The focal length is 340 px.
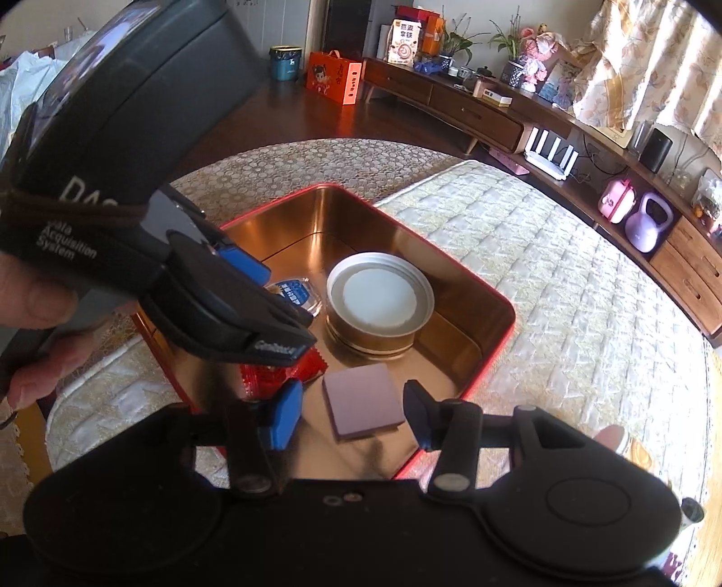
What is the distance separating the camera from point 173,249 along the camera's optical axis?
8.2 cm

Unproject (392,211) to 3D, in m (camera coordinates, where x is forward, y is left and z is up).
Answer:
(0.351, -0.041, 0.105)

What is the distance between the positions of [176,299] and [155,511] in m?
0.06

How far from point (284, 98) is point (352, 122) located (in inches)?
24.15

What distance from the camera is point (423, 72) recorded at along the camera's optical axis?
5.142 ft

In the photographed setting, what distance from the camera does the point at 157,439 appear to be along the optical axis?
2.71 inches

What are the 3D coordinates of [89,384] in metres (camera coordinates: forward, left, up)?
(0.184, 0.192, -0.056)

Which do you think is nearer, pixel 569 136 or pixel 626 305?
pixel 626 305

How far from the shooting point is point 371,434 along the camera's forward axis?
19.7 centimetres

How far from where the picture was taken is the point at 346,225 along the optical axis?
274 millimetres

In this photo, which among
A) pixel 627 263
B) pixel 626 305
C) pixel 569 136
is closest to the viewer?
pixel 626 305

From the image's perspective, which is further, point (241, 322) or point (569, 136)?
point (569, 136)

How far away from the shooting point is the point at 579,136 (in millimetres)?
1253

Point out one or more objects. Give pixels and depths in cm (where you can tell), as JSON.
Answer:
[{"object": "pink flat block", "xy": [364, 400], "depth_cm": 19.4}, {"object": "white lid", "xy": [378, 300], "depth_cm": 23.2}, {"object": "red wrapper", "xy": [271, 372]}, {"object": "blue label", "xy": [294, 291]}]

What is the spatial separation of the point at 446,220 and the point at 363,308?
18.9 cm

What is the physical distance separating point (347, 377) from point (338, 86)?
2.21m

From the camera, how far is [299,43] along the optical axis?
207.4 cm

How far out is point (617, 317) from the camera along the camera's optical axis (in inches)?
11.95
